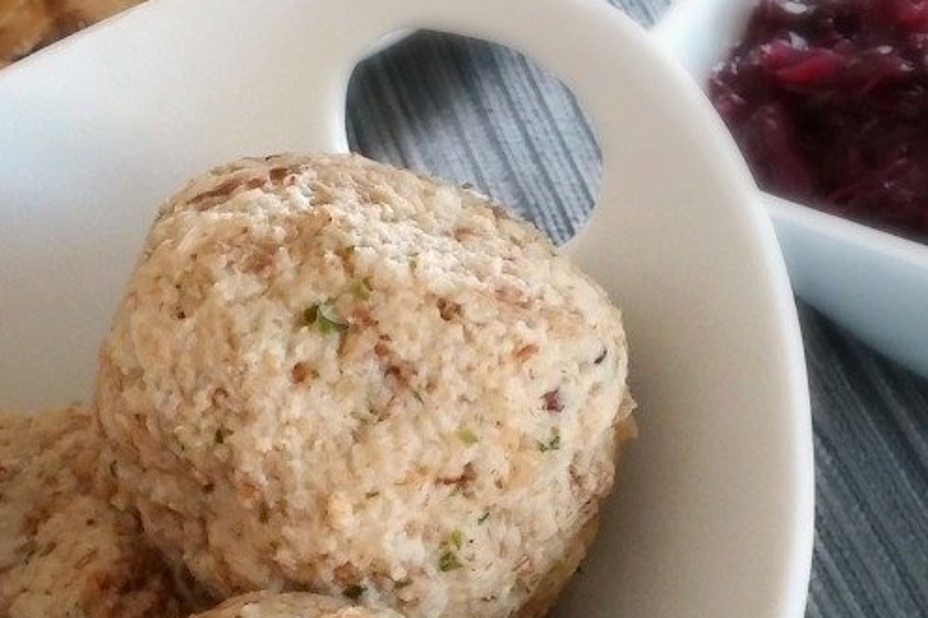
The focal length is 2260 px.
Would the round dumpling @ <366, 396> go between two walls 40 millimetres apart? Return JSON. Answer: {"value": false}
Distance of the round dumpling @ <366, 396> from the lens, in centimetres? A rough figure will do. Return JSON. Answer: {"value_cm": 28}
